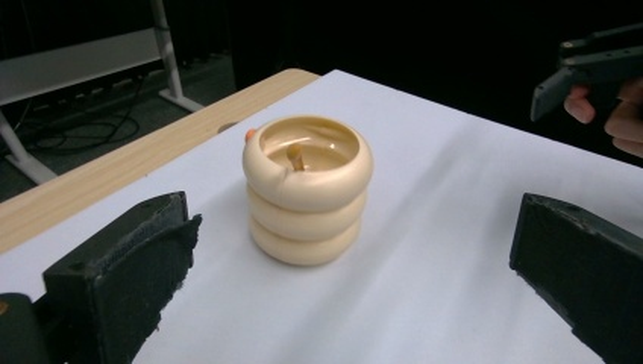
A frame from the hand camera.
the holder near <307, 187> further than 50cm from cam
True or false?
False

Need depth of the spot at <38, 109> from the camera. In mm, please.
1700mm

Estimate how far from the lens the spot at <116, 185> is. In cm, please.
37.3cm

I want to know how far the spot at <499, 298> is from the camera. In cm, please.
27.7cm

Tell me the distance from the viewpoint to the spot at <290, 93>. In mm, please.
580mm

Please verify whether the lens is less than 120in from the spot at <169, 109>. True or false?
True

